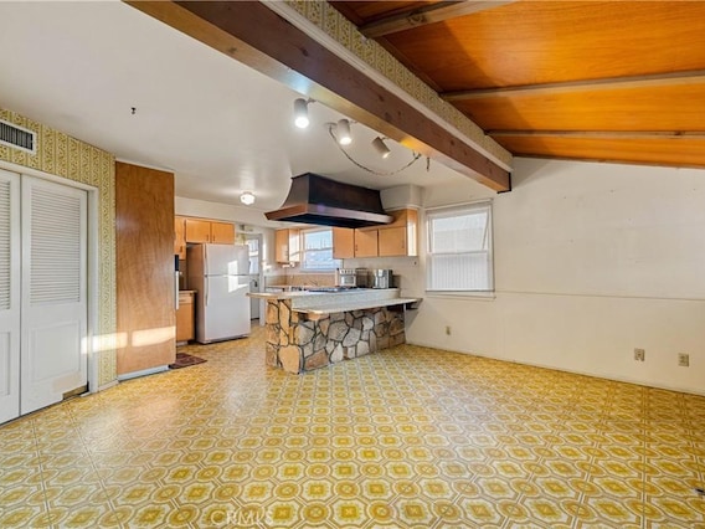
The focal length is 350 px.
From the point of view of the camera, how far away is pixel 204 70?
2088mm

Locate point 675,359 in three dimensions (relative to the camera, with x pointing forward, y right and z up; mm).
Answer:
(3590, 3207, -946)

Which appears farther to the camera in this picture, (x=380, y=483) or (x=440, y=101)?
(x=440, y=101)

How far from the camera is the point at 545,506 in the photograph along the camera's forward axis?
6.15ft

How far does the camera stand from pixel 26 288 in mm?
2854

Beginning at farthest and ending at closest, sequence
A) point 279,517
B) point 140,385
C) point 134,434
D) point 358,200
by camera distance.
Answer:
1. point 358,200
2. point 140,385
3. point 134,434
4. point 279,517

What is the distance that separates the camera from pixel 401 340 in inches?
222

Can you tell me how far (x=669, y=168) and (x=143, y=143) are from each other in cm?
521

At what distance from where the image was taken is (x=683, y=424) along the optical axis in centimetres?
285

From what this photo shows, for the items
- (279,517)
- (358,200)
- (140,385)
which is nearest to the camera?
(279,517)

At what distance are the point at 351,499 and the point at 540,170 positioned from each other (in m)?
4.15

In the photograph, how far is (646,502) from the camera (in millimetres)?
1911

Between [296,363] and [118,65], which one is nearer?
[118,65]

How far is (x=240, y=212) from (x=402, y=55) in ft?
16.7

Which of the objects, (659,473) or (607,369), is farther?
(607,369)

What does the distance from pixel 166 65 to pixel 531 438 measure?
3.50 metres

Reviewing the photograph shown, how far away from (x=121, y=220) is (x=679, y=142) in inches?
209

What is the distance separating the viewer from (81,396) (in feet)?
10.8

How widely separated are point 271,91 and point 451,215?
3553 millimetres

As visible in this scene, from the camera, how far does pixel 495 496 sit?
195 cm

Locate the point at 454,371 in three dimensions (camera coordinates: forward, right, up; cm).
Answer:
(417, 121, -128)

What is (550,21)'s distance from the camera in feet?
5.45

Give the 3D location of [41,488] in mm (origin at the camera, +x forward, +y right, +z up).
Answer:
(1929, -1810, -1303)
